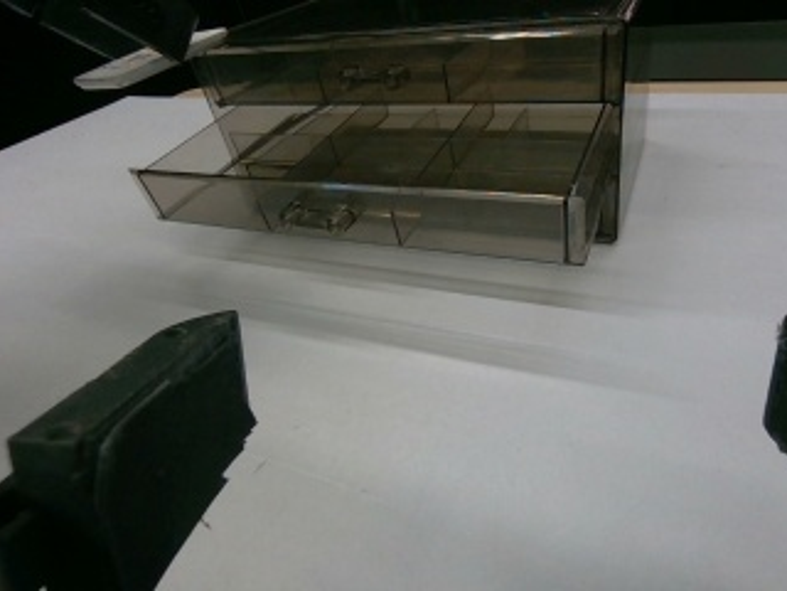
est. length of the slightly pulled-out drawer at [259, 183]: 23.2 cm
